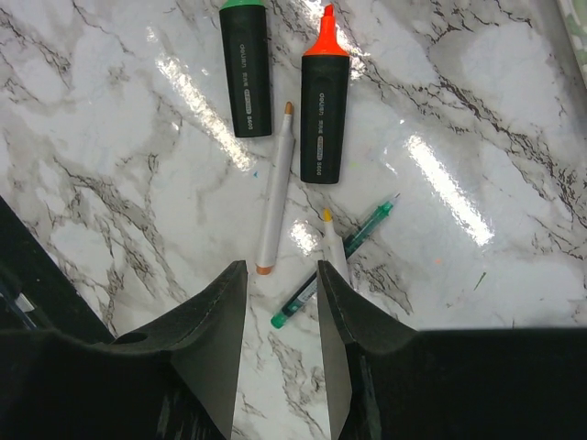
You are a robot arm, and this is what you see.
### For my depth test, please say which of pixel (x=339, y=159) and pixel (x=7, y=266) is the farther object.
pixel (x=7, y=266)

### Need depth of pixel (x=102, y=194) from the camera.
about 26.2 cm

### At what distance from the camera does pixel (x=455, y=181) appear?
about 21.7 cm

### Depth to pixel (x=267, y=271), please.
about 24.4 cm

### Pixel (x=305, y=357) is how far from the camera?
about 26.1 cm

### Please tell me the depth of pixel (x=125, y=221) as seen from the camera.
about 26.4 cm

